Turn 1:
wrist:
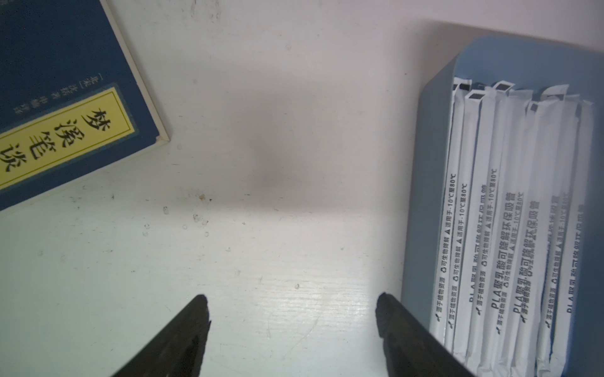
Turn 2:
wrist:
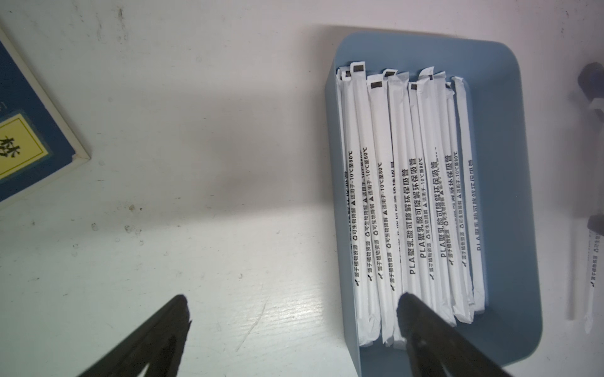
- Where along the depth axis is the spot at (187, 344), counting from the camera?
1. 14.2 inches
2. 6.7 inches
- 2.
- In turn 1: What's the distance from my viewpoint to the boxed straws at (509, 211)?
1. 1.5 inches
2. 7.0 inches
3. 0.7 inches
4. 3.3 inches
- 2.
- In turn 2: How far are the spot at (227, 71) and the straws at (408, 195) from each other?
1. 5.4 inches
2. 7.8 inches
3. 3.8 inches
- 2.
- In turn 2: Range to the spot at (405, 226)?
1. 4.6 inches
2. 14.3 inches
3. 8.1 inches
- 3.
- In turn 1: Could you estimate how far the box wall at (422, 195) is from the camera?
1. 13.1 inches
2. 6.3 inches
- 2.
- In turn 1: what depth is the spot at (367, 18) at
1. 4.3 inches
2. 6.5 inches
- 2.
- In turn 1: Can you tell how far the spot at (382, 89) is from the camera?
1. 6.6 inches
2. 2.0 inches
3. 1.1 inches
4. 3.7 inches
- 1.
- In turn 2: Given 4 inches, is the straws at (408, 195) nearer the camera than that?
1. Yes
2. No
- 2.
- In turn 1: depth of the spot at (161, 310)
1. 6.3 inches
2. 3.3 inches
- 1.
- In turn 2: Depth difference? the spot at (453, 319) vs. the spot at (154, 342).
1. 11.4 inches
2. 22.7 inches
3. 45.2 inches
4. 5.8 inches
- 4.
